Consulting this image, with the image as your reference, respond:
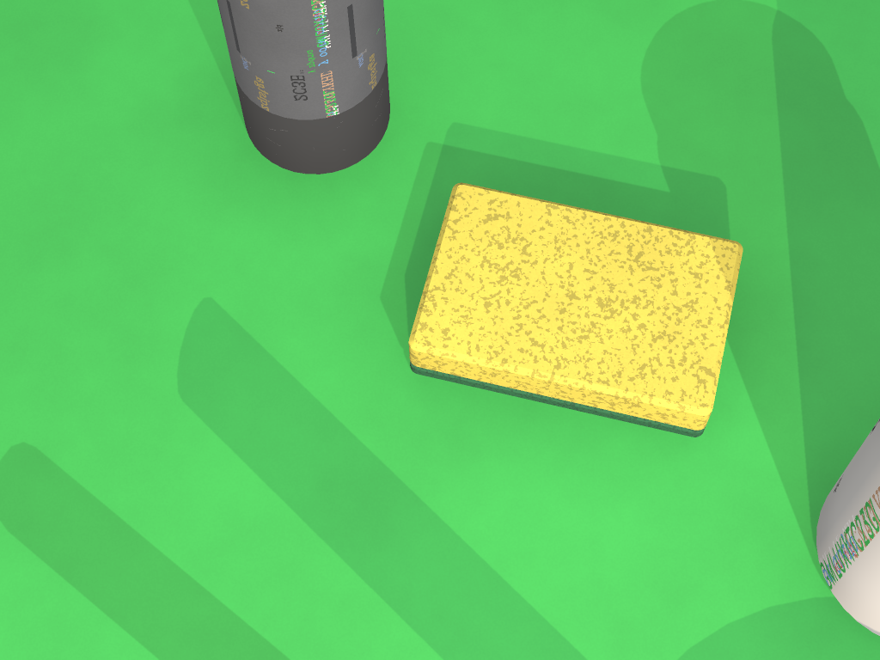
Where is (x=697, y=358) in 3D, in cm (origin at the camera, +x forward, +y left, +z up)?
(55.6, -9.3, -1.0)

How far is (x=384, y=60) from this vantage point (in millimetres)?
590

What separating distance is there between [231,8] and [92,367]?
0.148 m

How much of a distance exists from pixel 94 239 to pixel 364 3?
0.152 m

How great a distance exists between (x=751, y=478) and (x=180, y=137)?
0.265 metres

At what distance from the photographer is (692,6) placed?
2.142ft

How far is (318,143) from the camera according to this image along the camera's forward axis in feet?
1.963

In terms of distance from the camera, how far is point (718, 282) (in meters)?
0.570

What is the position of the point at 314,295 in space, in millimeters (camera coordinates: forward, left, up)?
(596, 48, 13)

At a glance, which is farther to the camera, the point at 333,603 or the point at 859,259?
the point at 859,259

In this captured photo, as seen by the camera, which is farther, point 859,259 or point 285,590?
point 859,259

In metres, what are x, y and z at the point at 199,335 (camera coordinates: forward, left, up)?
(0.589, 0.092, -0.002)

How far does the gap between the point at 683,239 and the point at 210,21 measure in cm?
22.4

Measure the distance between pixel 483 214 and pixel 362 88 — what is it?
0.066 m

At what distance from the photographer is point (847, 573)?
517 mm

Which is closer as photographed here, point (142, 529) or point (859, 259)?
point (142, 529)

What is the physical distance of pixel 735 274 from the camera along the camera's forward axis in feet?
1.876

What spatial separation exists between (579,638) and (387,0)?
284 millimetres

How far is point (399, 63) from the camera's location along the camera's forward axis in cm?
64.2

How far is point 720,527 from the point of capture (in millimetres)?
555

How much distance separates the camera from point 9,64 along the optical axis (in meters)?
0.643
